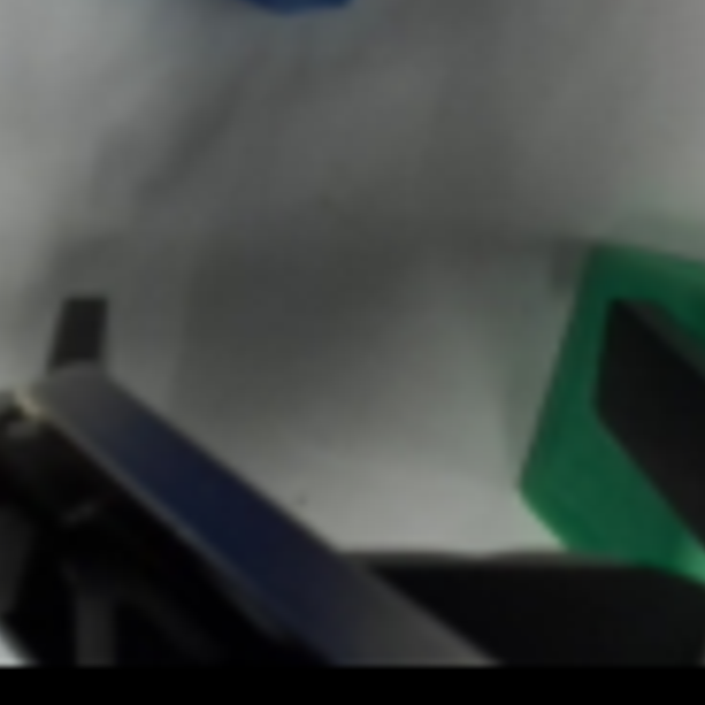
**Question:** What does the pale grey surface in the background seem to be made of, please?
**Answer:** Possibly fabric, though it's too blurry to be sure

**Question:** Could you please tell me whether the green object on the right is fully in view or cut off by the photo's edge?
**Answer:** Cut off by the edge

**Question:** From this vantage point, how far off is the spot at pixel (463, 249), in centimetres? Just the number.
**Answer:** 18.5

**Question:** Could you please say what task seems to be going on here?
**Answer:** The gripper seems to be working near a green object on a pale surface, but the exact task isn't clear.

